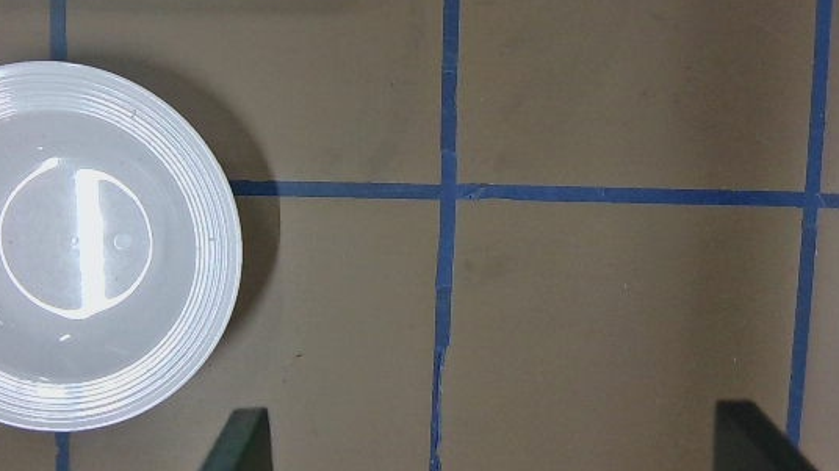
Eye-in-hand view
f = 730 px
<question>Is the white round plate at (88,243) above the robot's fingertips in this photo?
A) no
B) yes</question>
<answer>B</answer>
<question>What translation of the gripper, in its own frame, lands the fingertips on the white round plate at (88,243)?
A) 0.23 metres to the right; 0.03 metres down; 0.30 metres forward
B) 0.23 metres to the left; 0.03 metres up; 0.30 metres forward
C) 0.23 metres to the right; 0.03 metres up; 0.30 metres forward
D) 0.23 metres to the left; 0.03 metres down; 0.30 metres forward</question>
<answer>D</answer>
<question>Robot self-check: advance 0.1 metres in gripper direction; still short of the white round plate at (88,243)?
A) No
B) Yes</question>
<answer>B</answer>
